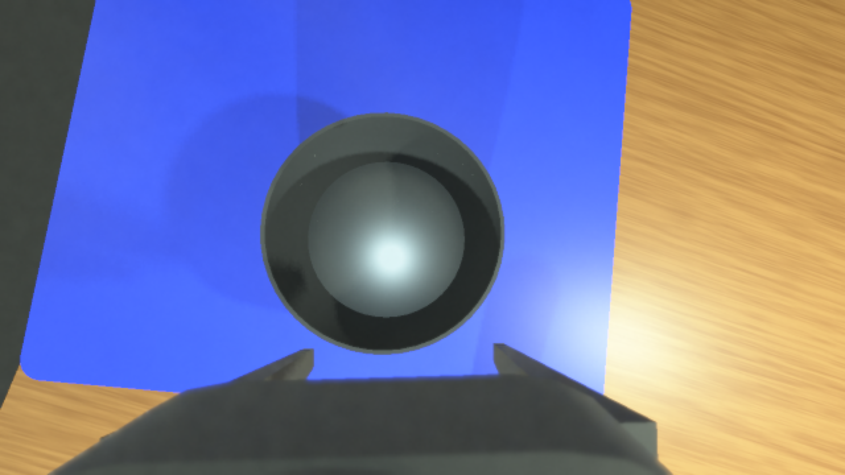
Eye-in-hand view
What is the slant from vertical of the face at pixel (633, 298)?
90°.
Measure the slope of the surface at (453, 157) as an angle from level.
86°.
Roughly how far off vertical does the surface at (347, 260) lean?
90°.
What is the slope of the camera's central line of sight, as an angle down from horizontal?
84°.
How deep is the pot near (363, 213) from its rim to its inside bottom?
2.5 inches.
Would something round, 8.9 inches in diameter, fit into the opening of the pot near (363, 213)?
No.
